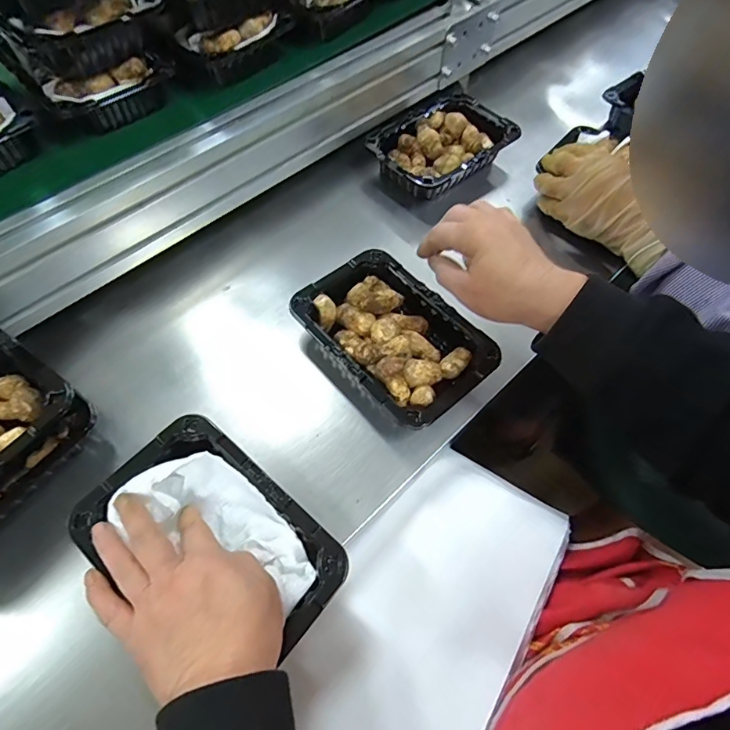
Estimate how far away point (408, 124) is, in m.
0.596
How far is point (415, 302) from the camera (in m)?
0.442
